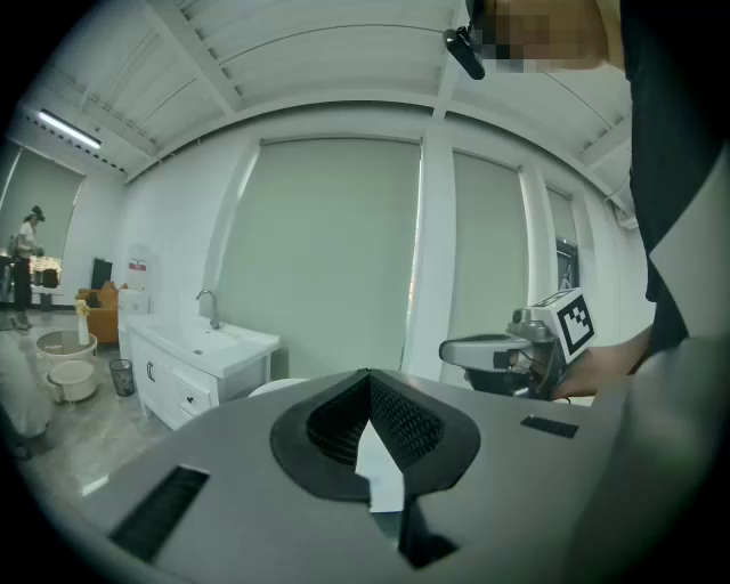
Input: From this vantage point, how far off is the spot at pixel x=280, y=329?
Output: about 118.9cm
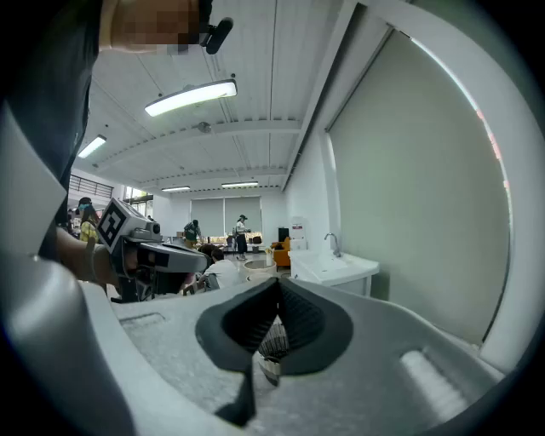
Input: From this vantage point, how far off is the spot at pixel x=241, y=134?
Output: about 194.5cm
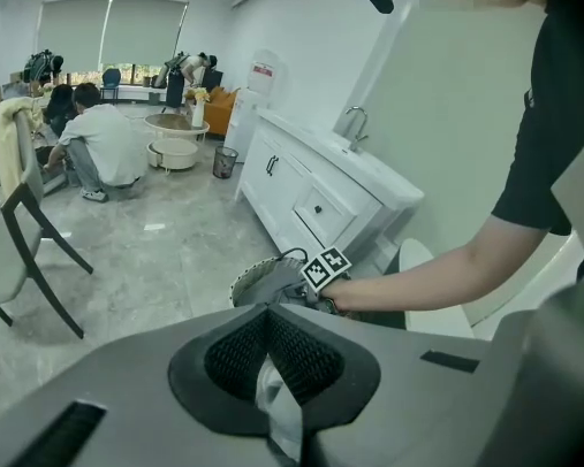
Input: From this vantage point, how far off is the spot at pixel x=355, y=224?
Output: about 67.6cm
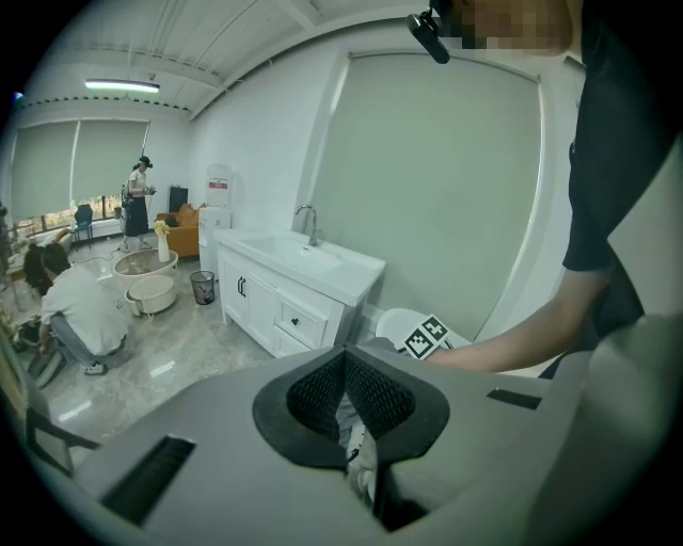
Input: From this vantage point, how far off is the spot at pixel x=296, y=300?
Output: about 68.4cm
